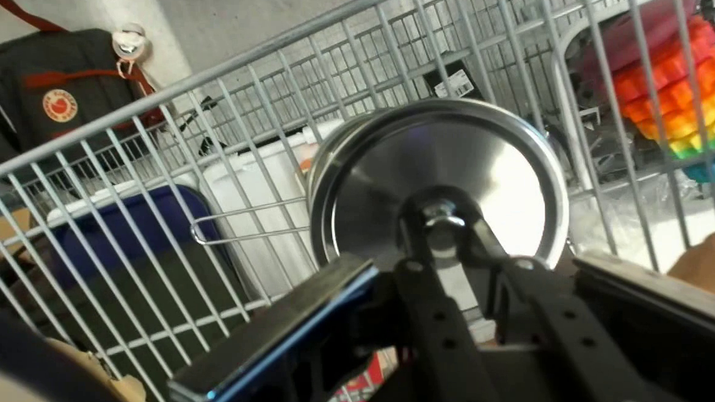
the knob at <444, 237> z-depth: 17 centimetres
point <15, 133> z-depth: 92 centimetres
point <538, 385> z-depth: 9 centimetres
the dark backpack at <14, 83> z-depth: 92 centimetres
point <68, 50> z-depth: 95 centimetres
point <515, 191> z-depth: 19 centimetres
